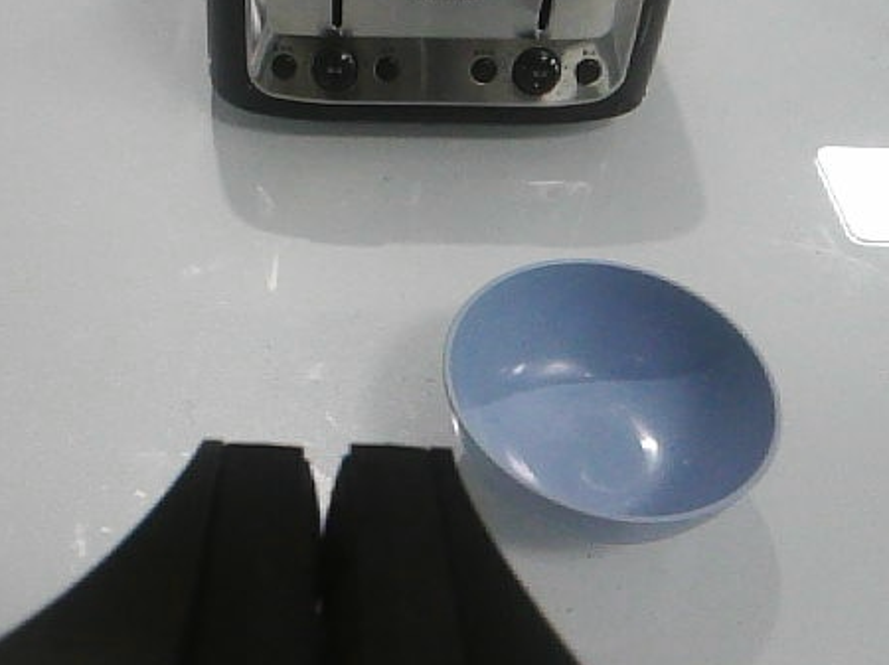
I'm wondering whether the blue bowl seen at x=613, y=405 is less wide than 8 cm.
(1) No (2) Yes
1

